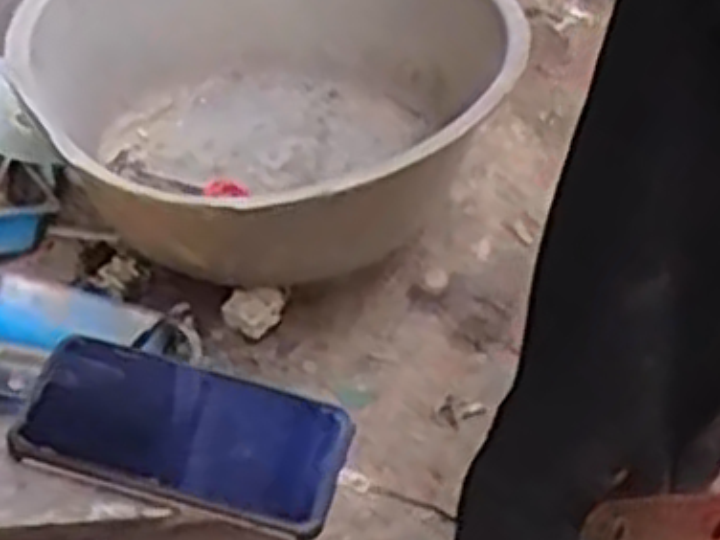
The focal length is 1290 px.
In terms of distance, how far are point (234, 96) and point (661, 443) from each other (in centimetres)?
58.4

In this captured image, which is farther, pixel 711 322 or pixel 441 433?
pixel 441 433

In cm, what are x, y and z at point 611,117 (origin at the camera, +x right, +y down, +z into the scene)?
(11.1, -6.7, 56.9)

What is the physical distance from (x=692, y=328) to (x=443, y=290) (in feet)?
1.331

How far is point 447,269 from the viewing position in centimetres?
99.4

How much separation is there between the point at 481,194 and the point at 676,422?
46.9cm

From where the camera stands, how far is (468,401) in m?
0.919

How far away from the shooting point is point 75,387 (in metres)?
0.672

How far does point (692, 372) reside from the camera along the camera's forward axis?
23.77 inches

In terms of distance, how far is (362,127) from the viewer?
108.1cm

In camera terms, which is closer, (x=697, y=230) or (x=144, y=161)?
(x=697, y=230)

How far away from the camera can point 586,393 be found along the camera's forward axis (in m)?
0.596

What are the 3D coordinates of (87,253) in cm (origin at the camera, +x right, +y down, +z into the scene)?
(-20.3, -1.2, 95.2)

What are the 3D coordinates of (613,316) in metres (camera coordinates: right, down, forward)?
(0.112, 0.021, 0.573)

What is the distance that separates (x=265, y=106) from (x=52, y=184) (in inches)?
8.05

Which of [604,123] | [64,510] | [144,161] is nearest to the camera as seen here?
[604,123]

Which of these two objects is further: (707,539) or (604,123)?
(604,123)

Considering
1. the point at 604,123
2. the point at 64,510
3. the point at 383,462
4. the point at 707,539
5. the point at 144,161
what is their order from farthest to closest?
the point at 144,161 → the point at 383,462 → the point at 64,510 → the point at 604,123 → the point at 707,539

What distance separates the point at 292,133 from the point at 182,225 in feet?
0.743

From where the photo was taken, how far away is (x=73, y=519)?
2.097ft

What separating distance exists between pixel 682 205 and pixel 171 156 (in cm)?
56.9

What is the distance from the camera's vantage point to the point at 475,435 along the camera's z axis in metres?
0.898

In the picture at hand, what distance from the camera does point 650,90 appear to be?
0.557 meters
